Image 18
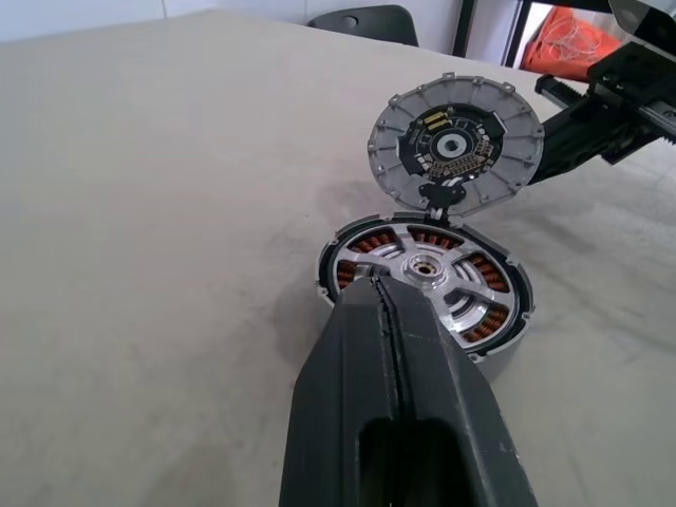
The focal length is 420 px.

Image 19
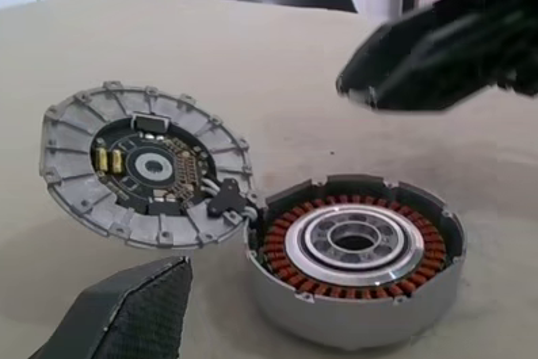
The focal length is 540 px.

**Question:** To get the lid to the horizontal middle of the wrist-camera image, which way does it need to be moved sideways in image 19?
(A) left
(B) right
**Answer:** B

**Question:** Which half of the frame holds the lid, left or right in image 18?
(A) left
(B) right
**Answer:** B

